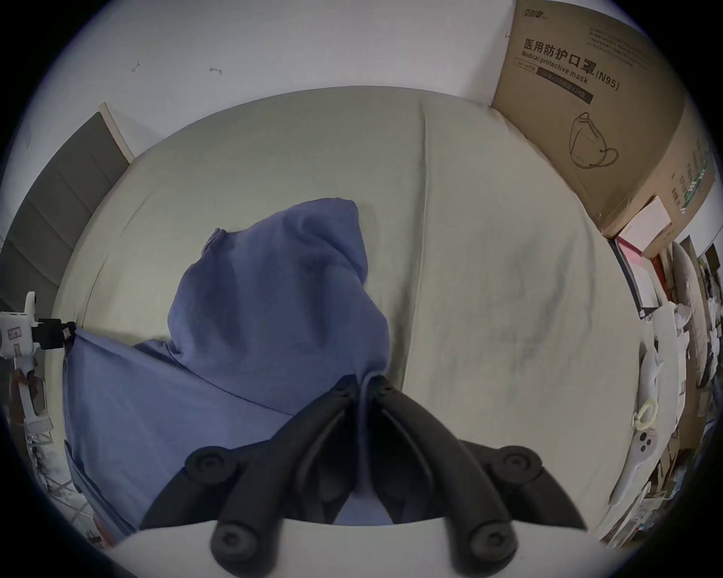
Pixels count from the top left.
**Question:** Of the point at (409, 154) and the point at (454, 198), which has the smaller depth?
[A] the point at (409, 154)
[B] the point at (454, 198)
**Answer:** [B]

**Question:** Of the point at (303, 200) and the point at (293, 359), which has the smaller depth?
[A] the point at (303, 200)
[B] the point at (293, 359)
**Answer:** [B]

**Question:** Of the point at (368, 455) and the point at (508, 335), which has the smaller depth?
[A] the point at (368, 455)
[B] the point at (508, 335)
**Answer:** [A]

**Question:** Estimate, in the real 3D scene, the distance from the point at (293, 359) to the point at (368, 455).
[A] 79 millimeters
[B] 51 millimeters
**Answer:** [A]

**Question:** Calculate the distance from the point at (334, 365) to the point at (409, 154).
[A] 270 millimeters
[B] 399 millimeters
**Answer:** [A]

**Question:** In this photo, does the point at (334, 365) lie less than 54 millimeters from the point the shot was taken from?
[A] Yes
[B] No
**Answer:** [B]

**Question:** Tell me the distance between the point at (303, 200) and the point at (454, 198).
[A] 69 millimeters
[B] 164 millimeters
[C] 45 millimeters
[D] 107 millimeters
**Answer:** [B]

